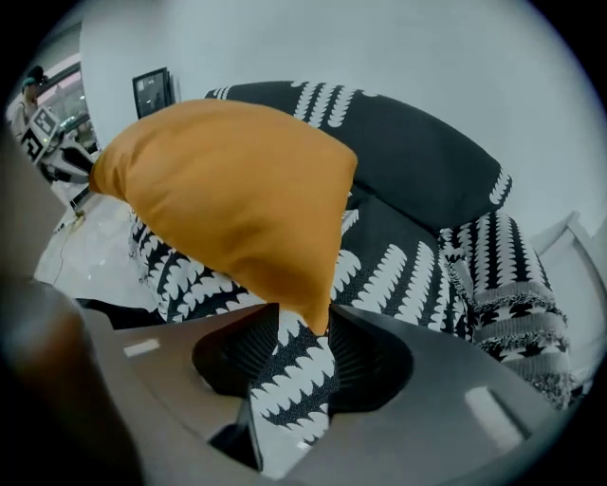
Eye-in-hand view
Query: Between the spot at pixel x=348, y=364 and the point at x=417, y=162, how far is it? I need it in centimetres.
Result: Just about 45.9 centimetres.
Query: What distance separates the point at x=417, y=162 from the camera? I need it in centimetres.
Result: It's roughly 29.5 centimetres from the lens.
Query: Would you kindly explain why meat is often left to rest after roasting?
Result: Resting lets the juices settle back through the meat, so less is lost when it is carved.
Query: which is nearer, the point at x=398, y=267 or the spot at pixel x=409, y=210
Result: That would be the point at x=398, y=267.
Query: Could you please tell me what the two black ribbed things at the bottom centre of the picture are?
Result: They are the fingers of the gripper.
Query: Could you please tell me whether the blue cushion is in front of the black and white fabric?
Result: The cushion in front of the black and white fabric is orange, not blue.
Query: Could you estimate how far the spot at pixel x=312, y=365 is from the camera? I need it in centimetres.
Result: Close to 15.0 centimetres.
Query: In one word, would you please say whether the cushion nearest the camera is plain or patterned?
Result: Plain
